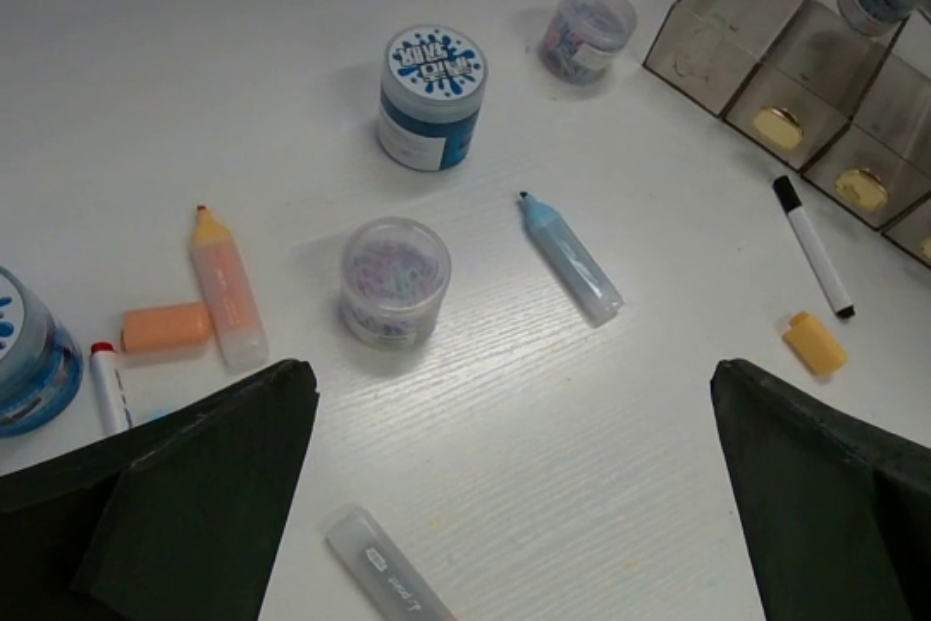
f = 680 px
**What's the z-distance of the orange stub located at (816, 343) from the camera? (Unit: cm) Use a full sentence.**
Looking through the camera, the orange stub located at (816, 343) is about 45.8 cm away.

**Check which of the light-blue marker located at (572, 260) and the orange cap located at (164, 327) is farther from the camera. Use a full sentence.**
Of the two, the light-blue marker located at (572, 260) and the orange cap located at (164, 327), the farther is the light-blue marker.

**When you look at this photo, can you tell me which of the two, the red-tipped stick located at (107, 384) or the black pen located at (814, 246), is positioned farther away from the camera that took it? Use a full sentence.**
Checking the red-tipped stick located at (107, 384) against the black pen located at (814, 246), the farther from the camera turns out to be the black pen.

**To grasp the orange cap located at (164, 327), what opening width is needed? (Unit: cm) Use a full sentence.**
Side to side, the width of the orange cap located at (164, 327) is about 2.3 cm.

